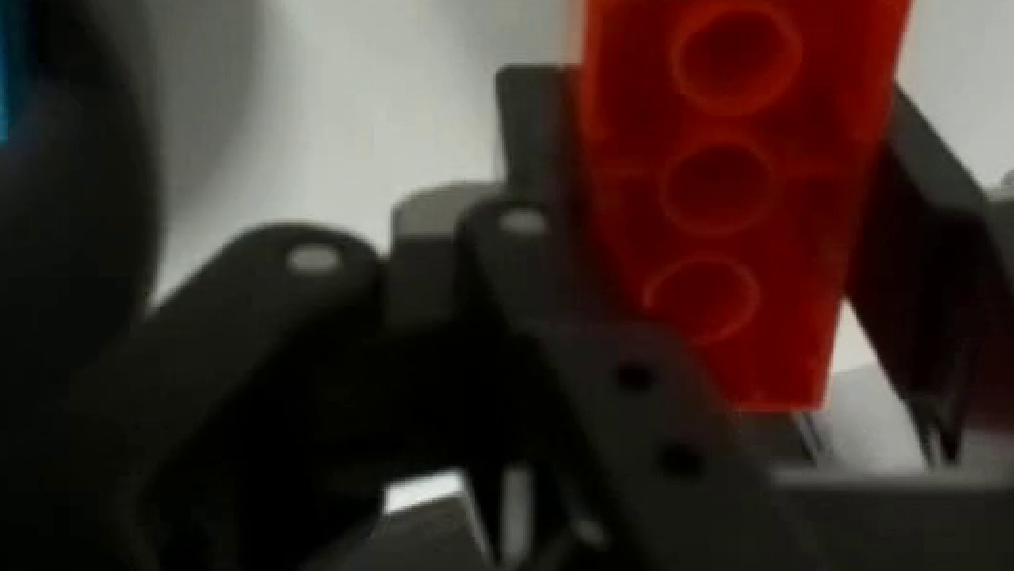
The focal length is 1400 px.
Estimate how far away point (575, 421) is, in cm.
9.1
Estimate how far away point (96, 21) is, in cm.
19.8
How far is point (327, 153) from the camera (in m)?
0.295
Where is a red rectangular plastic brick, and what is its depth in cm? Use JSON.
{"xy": [743, 125], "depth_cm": 14.8}
